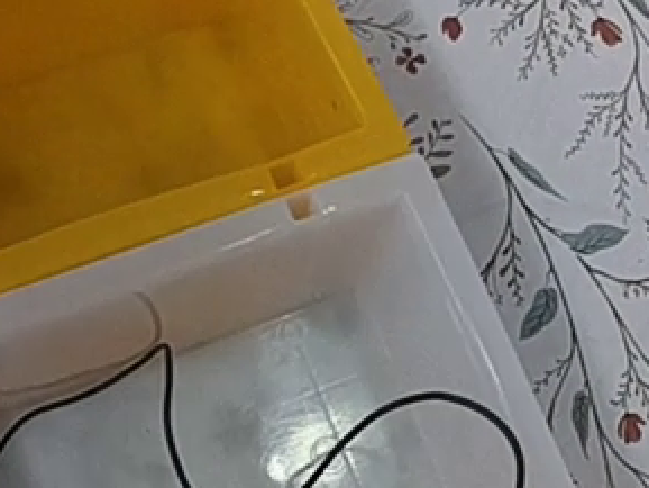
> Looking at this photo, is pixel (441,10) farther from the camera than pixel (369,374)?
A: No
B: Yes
B
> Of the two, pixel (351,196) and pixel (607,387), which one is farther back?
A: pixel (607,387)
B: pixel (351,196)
A
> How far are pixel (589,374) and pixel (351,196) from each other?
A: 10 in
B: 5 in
B
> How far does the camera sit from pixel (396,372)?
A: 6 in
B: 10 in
B
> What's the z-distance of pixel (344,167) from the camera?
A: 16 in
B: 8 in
B
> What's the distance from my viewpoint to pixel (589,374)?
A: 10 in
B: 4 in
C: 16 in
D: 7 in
A
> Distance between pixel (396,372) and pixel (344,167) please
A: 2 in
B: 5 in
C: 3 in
C
